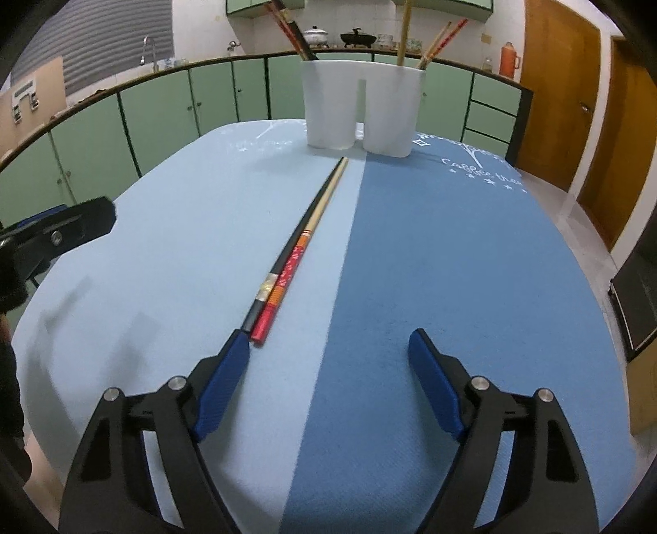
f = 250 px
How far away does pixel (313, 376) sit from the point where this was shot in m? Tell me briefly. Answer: Roughly 0.109 meters from the viewpoint.
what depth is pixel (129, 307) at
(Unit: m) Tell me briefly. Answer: Depth: 0.130 meters.
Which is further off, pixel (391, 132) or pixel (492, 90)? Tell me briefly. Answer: It would be pixel (492, 90).
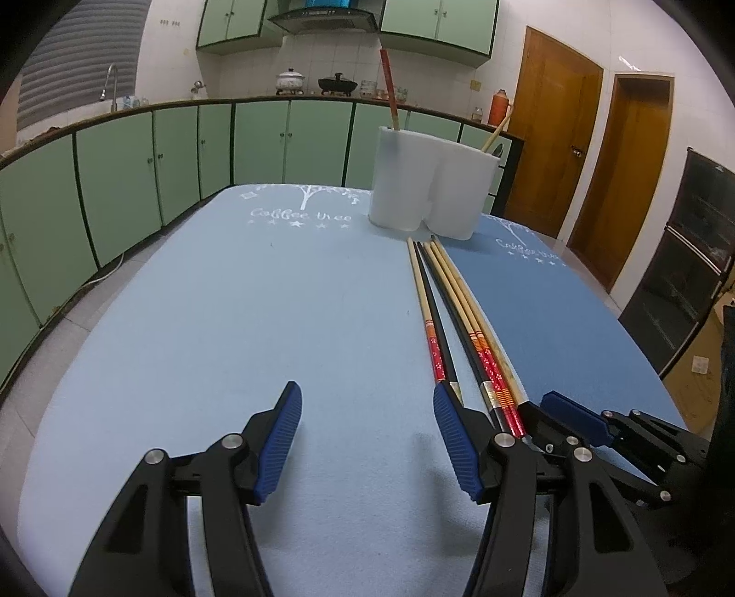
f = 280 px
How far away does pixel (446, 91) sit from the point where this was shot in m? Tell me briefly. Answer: Roughly 1.710 meters from the viewpoint.
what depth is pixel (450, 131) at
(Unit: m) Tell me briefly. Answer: Depth: 1.530 meters.
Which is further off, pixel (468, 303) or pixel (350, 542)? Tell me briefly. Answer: It would be pixel (468, 303).
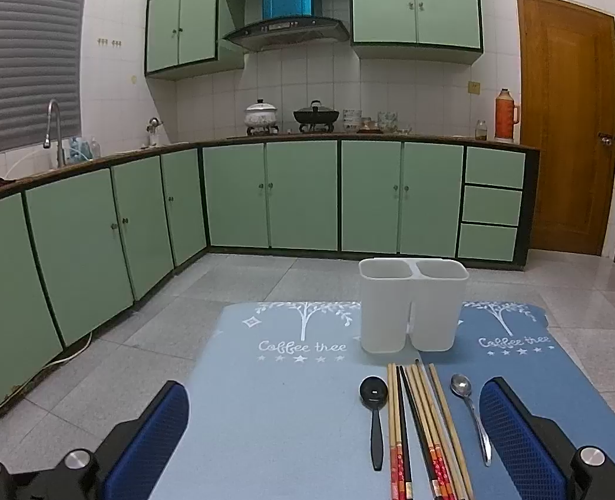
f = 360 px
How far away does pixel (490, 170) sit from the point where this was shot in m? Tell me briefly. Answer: Roughly 1.849 meters from the viewpoint.
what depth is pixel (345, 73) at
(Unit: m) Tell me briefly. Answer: Depth: 2.371 meters.
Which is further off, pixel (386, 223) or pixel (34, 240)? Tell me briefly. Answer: It would be pixel (386, 223).
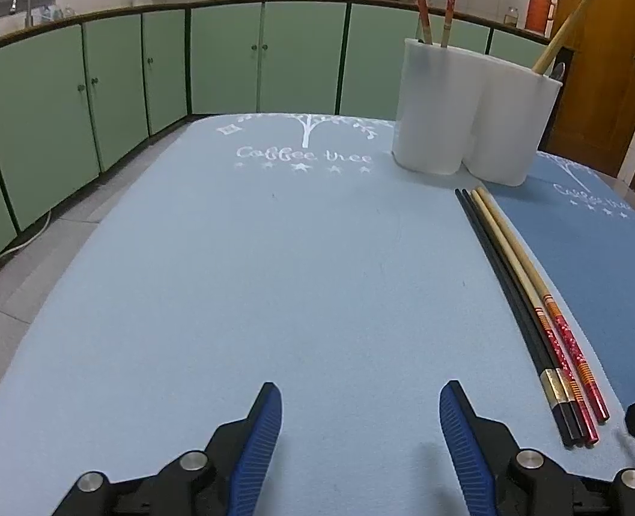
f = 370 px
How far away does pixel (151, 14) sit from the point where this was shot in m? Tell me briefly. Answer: Roughly 1.414 meters from the viewpoint.
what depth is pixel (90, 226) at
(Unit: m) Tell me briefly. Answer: Depth: 1.178 meters.
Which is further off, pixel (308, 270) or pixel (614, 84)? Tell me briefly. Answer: It would be pixel (614, 84).
